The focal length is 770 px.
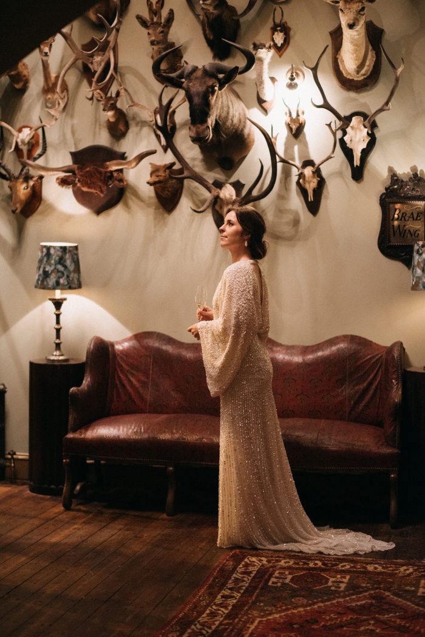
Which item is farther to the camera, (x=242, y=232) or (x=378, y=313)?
(x=378, y=313)

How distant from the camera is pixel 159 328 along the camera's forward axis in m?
5.55

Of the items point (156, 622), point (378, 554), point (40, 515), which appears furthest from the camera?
point (40, 515)

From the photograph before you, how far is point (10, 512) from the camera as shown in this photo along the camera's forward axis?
15.8ft

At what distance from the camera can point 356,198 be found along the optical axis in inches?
203

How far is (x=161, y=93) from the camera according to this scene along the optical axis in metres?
4.85

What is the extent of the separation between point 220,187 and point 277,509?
7.41 feet

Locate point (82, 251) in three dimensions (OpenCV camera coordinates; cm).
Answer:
(-96, -49, 569)

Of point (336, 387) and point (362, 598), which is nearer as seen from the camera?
point (362, 598)

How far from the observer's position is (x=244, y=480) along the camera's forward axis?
159 inches

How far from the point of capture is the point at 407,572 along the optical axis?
368cm

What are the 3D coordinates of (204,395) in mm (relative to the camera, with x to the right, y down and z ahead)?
(-55, 521, 5195)

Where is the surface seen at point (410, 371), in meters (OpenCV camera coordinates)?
(1.22, 0.33, 4.75)

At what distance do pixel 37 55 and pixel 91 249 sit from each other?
4.97 feet

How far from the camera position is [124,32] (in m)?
5.56

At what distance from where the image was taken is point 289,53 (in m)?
5.24

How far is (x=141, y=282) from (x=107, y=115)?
4.03ft

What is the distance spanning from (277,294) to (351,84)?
1489 millimetres

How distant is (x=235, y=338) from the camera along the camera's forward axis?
4.05 metres

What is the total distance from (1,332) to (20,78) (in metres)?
1.91

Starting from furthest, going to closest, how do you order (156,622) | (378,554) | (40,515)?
1. (40,515)
2. (378,554)
3. (156,622)

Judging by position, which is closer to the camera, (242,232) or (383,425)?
(242,232)

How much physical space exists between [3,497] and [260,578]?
7.46ft
